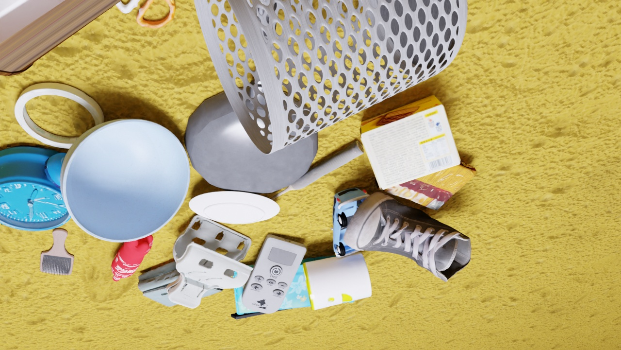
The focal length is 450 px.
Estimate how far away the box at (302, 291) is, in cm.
87.0
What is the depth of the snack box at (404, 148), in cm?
57.3
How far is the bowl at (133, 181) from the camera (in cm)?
54.5
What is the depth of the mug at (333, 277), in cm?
78.2
